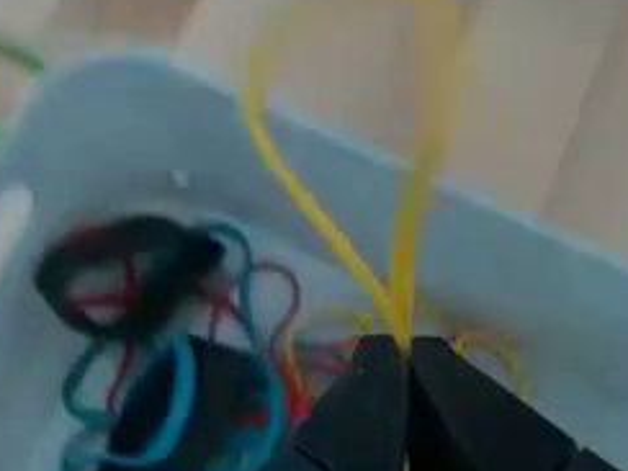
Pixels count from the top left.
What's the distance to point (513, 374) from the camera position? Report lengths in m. Maybe 0.255 meters.
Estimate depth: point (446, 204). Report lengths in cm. About 19.7 centimeters from the camera.
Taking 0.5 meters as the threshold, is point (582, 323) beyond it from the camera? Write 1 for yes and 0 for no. 0
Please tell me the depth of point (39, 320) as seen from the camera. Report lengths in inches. Roughly 9.7 inches from the viewpoint.
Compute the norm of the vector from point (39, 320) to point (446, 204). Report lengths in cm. They're about 12.7 centimeters apart.
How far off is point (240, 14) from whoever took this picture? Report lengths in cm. Roughly 29.7 centimeters.
